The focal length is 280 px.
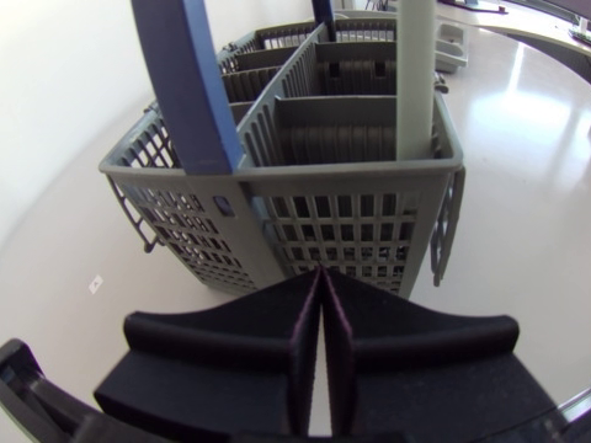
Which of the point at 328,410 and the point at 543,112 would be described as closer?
the point at 328,410

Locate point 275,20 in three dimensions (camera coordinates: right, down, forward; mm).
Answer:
(-89, -711, 806)

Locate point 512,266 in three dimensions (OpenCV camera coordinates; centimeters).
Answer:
(15.2, 3.5, 15.2)

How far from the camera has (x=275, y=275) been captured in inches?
5.03

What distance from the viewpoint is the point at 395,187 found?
2.95 inches

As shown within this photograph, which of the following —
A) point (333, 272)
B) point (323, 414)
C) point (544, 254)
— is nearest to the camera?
point (333, 272)

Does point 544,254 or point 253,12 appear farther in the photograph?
point 253,12

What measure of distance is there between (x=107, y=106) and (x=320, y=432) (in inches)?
25.98

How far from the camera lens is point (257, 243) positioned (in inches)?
4.27

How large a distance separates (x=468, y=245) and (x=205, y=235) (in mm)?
172

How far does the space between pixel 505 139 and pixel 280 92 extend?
258mm

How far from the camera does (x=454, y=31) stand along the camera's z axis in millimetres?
452

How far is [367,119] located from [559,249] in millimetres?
188

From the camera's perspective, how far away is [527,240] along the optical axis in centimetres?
15.9

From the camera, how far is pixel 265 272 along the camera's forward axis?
5.06 inches

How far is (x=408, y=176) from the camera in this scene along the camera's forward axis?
0.07m

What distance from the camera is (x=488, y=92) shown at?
0.975ft

